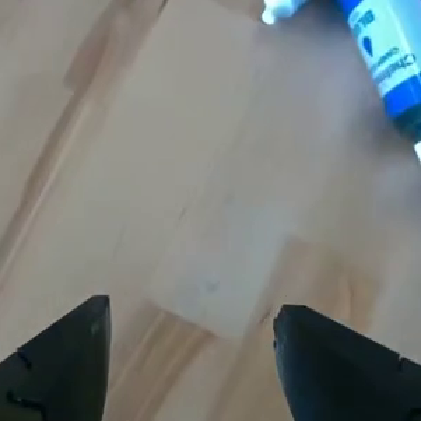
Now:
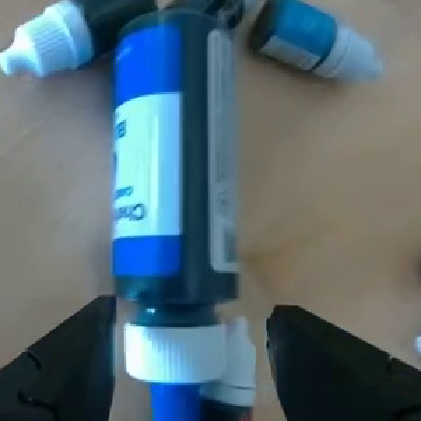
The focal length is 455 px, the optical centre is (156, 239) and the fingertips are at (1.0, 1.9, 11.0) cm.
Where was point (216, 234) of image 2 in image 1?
out of view
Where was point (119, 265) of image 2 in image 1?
[396, 107]
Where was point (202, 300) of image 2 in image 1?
out of view
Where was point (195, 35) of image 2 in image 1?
out of view
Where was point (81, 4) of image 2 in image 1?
out of view
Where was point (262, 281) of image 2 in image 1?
out of view
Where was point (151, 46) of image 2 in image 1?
out of view
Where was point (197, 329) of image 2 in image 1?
out of view
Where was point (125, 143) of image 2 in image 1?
[376, 24]
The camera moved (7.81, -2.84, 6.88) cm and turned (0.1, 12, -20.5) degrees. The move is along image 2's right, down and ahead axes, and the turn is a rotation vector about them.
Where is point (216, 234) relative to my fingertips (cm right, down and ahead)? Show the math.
In image 1: out of view, so can't triangulate
Estimated depth ~ 11.3 cm
Right of the camera = (x - centre x) * depth / focal length = (216 - 156) * 11.3 / 455 = 1.5 cm
Down from the camera = (y - centre y) * depth / focal length = (234 - 239) * 11.3 / 455 = -0.1 cm
Offset = (right, down, depth) - fingertips = (1.5, -0.1, 11.3) - (1.0, 1.9, 11.0) = (0.5, -2.0, 0.3) cm
Between the fingers? no
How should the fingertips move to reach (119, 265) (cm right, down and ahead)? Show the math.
In image 1: (396, 107)
Lens distortion: small
With the camera's turn undone = (396, 107) rotated by (-0.1, -12, 20.5) degrees = (314, 188)
Disparity in x = 314 - 119 = 195 px
Pixels from centre = 314 - 156 = 158 px
Depth = (focal length * move right - pixels from centre * move ahead) / disparity = (455 * 7.81 - 158 * 6.88) / 195 = (3553.55 - 1087.04) / 195 = 2466.51 / 195 = 12.6 cm
Right of the camera = (x - centre x) * depth / focal length = (119 - 156) * 12.6 / 455 = -1.0 cm
Down from the camera = (y - centre y) * depth / focal length = (265 - 239) * 12.6 / 455 = 0.7 cm
Offset = (right, down, depth) - fingertips = (-1.0, 0.7, 12.6) - (1.0, 1.9, 11.0) = (-2.0, -1.2, 1.6) cm
Between the fingers? no
